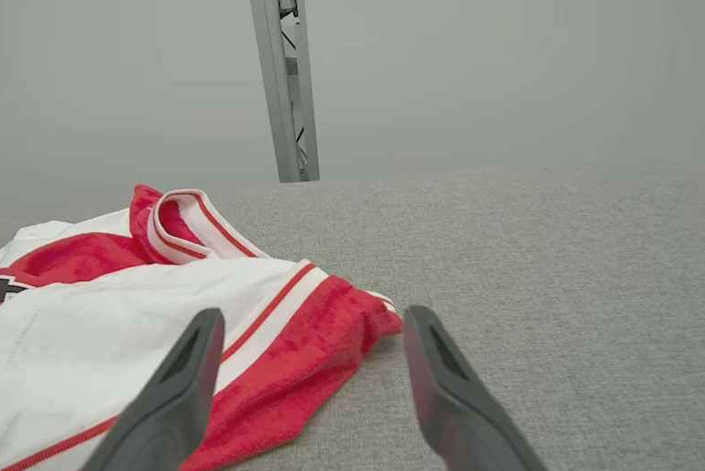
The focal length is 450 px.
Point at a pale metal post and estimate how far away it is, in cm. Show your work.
Location: (281, 55)
Edge pixels: (258, 52), (307, 46)
Size in pixels = √((307 − 258)² + (52 − 46)²) = 49 px
Real size ≈ 6.6 cm
Distance = focal length × real size / size in pixels = 450 × 6.6 / 49 = 60.6 cm
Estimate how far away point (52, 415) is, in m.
0.162
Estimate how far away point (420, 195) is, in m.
0.365
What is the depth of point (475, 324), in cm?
22.4
